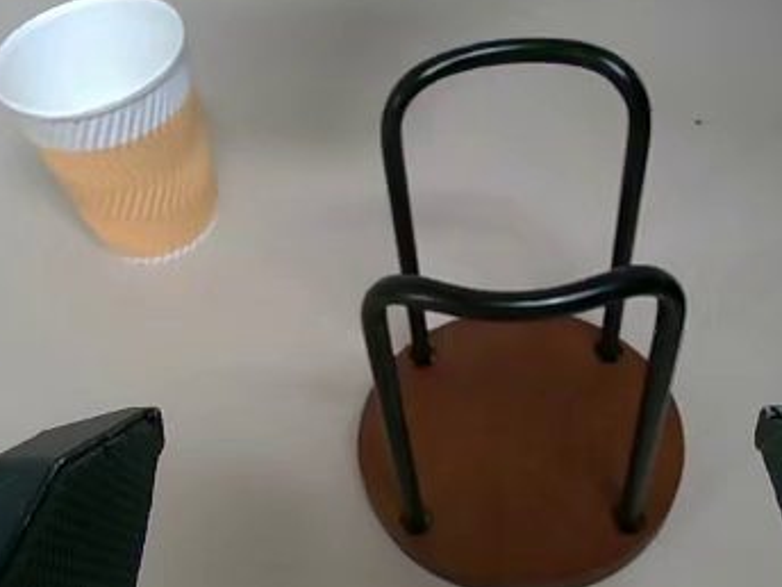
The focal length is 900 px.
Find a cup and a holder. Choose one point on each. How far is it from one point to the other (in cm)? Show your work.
Cup: pixel (94, 76), depth ≈ 34.3 cm
Holder: pixel (542, 428), depth ≈ 28.6 cm
Gap in the image plane ≈ 20.7 cm
Depth gap = 34.3 - 28.6 = 5.7 cm
Straight-line distance = √(gap in the image plane² + depth gap²) = √(20.7² + 5.7²) = 21.5 cm
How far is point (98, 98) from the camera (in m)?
0.346
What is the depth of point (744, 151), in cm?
36.3
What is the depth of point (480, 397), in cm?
29.6
